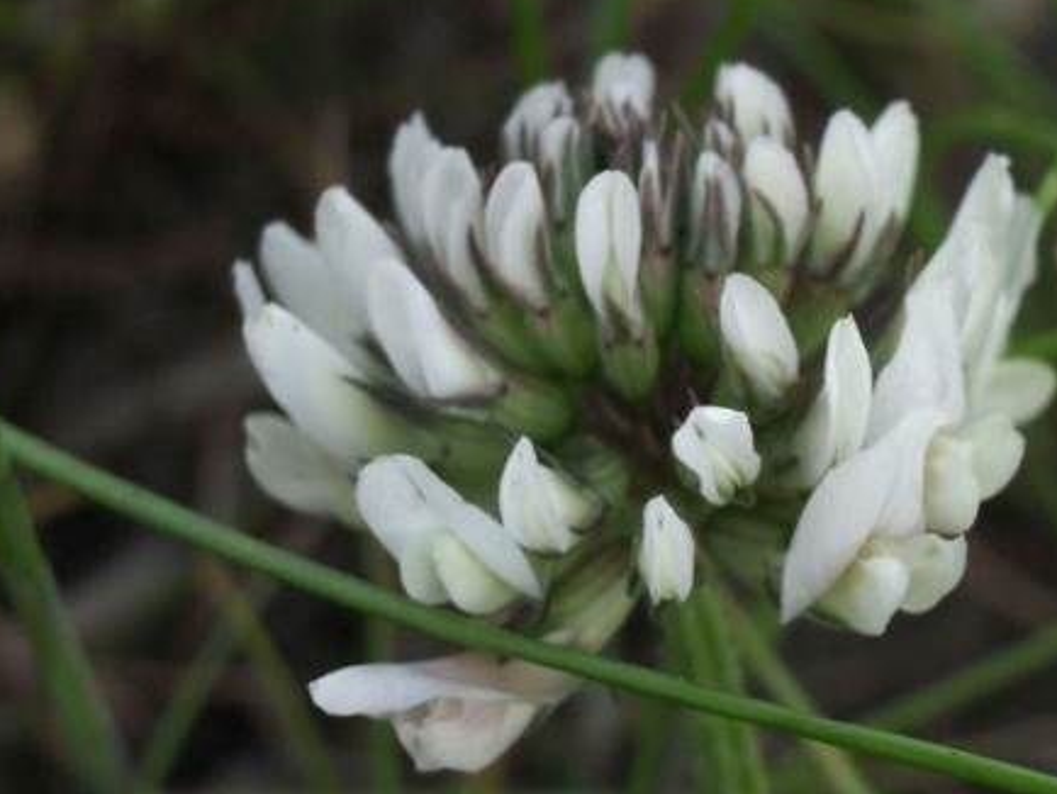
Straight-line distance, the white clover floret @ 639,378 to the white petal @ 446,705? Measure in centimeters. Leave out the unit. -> 1.1
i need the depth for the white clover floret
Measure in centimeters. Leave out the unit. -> 10.9
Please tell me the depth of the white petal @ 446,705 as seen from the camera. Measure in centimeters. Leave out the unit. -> 10.6
